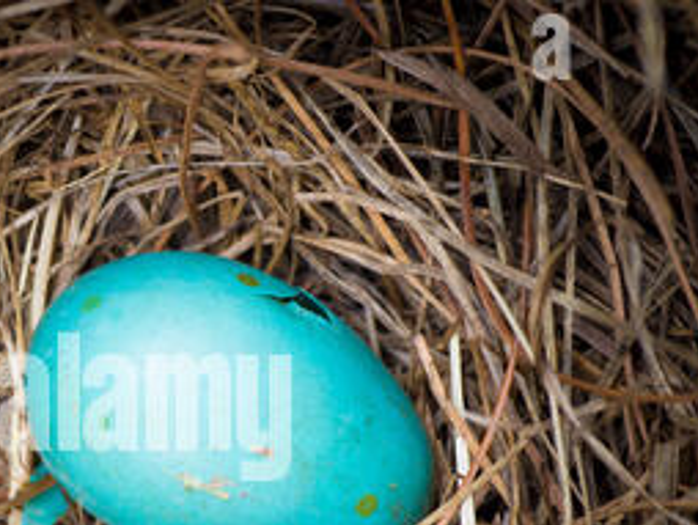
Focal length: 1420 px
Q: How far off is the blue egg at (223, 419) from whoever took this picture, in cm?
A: Its depth is about 9.0 centimetres.
